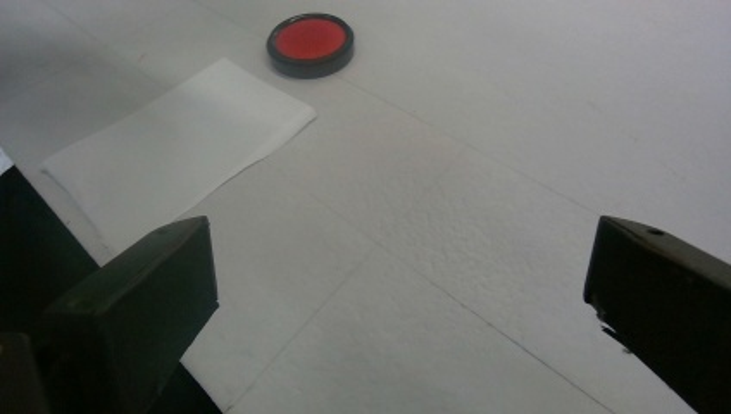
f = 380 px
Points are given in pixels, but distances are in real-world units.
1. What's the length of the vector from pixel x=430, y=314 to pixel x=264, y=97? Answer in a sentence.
The distance is about 19.3 cm.
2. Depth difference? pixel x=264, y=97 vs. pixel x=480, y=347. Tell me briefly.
Close to 10.1 cm.
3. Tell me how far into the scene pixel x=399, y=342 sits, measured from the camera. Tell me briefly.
Roughly 17.8 cm.
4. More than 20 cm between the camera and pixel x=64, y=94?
yes
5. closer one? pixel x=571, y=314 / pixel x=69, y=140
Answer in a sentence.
Pixel x=571, y=314 is in front.
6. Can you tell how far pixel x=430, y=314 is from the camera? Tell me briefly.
Estimated at 18.4 cm.
